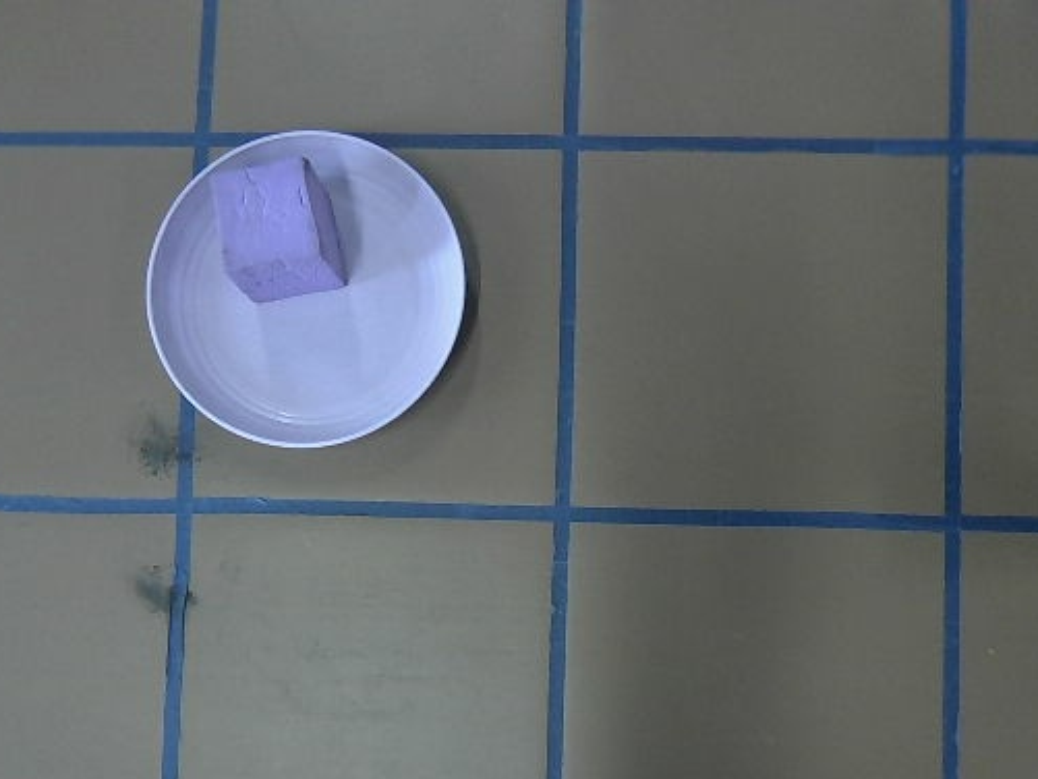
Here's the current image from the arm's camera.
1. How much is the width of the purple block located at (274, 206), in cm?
I'd estimate 6.8 centimeters.
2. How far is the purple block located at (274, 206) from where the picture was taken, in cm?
Depth: 55.5 centimeters.
